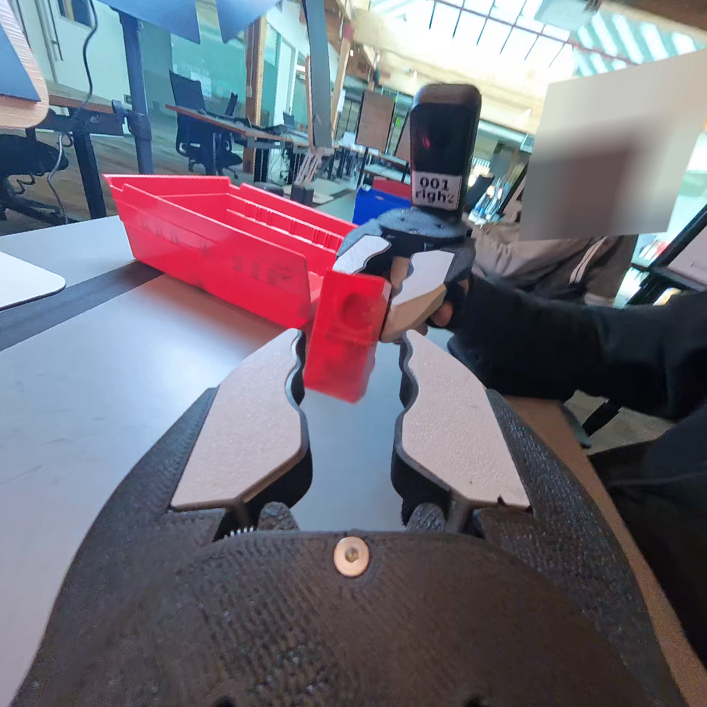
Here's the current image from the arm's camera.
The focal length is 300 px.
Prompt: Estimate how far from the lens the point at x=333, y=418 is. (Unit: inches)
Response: In this image, the depth of the point at x=333, y=418 is roughly 11.0 inches.

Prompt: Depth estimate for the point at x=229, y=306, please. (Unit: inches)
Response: Along the camera's viewing axis, the point at x=229, y=306 is 15.3 inches out.

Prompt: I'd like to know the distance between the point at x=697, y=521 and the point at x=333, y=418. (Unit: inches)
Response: The vector from the point at x=697, y=521 to the point at x=333, y=418 has a length of 11.8 inches.

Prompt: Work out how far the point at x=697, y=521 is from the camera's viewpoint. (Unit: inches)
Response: The camera sees the point at x=697, y=521 at a depth of 9.0 inches.

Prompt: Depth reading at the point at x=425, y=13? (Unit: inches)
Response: The camera sees the point at x=425, y=13 at a depth of 181.5 inches.

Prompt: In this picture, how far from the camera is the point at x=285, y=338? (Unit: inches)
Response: From the viewpoint of this photo, the point at x=285, y=338 is 4.6 inches away.

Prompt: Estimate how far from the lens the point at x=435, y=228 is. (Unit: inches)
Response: The point at x=435, y=228 sits 9.1 inches from the camera.

